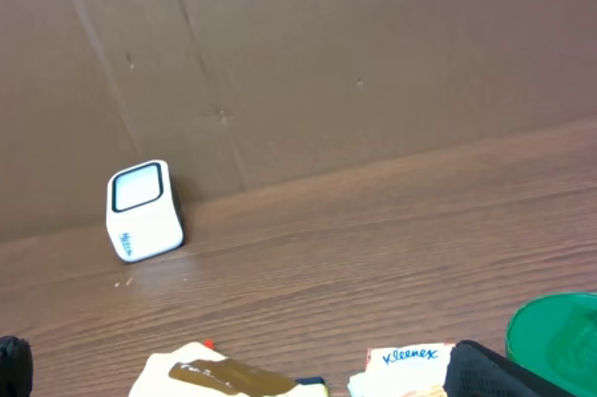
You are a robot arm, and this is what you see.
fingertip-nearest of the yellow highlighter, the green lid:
the green lid
